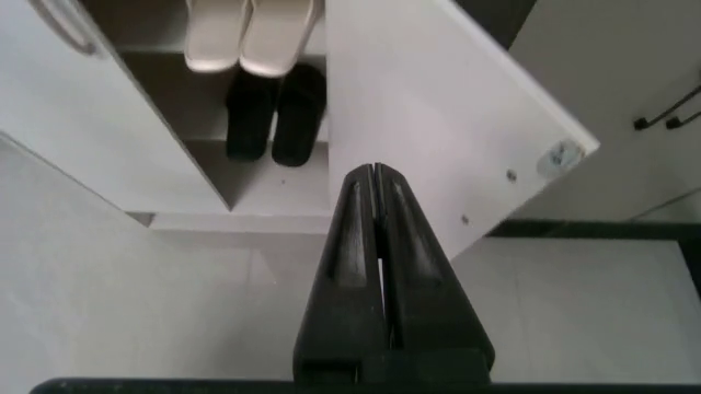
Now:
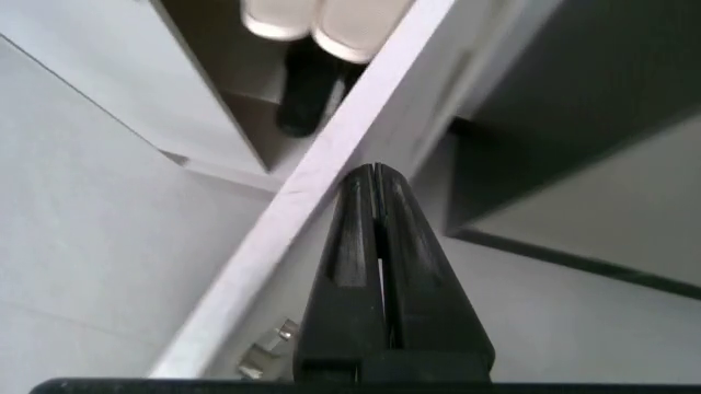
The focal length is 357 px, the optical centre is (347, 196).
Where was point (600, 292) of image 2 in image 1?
[544, 263]
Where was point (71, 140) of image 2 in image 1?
[35, 226]
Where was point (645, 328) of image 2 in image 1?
[588, 286]
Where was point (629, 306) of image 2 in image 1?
[570, 270]
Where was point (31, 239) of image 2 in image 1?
out of view
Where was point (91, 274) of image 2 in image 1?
[66, 350]
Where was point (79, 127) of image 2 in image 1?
[42, 212]
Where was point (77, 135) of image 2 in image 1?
[40, 220]
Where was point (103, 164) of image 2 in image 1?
[70, 242]
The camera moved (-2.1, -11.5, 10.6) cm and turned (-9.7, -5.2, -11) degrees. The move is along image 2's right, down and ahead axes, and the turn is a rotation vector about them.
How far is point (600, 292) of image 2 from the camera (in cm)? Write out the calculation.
Match in image 1: (544, 263)
Lens distortion: small
With the camera's turn undone = (544, 263) rotated by (9.7, 5.2, 11) degrees = (571, 244)
Disparity in y = 244 − 292 = -48 px
Pixels from centre = 244 − 196 = 48 px
Depth = (focal length × move down − pixels from centre × move ahead) / disparity = (357 × (-11.5) − 48 × 10.6) / (-48) = (-4105.5 − 508.8) / (-48) = -4614.3 / (-48) = 96.1 cm
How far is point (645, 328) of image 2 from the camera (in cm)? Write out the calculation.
Match in image 1: (588, 286)
Lens distortion: small
With the camera's turn undone = (588, 286) rotated by (9.7, 5.2, 11) degrees = (610, 276)
Disparity in y = 276 − 328 = -52 px
Pixels from centre = 276 − 196 = 80 px
Depth = (focal length × move down − pixels from centre × move ahead) / disparity = (357 × (-11.5) − 80 × 10.6) / (-52) = (-4105.5 − 848) / (-52) = -4953.5 / (-52) = 95.3 cm
